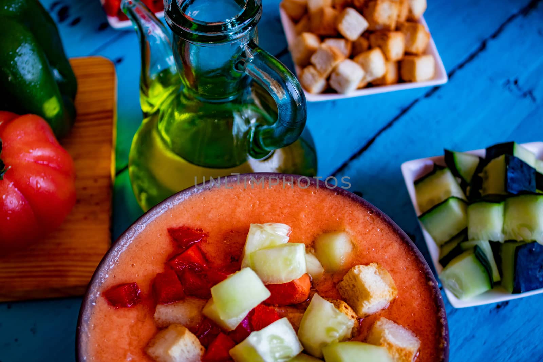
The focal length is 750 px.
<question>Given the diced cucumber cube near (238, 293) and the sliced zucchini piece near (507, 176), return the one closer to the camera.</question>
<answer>diced cucumber cube</answer>
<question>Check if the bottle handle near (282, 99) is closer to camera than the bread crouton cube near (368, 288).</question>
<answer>no</answer>
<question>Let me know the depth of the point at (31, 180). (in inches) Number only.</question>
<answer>12.8</answer>
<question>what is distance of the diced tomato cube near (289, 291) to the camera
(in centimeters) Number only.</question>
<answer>25.4</answer>
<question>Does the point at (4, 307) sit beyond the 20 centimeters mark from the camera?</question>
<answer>yes</answer>
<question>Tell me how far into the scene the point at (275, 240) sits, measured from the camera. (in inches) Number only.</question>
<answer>10.2</answer>
